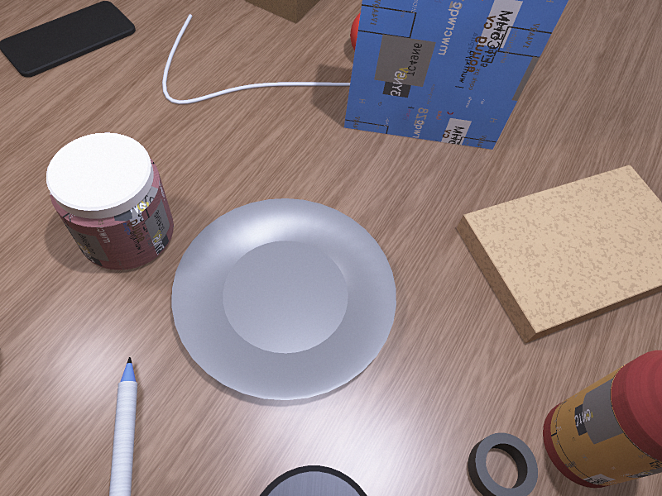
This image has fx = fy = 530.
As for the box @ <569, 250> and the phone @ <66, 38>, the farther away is the phone.
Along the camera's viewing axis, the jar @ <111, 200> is 40.7 cm out.
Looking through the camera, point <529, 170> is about 58.5 cm away.
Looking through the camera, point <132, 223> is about 42.8 cm away.
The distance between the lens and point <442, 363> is 46.1 cm.
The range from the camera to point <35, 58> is 60.0 cm.
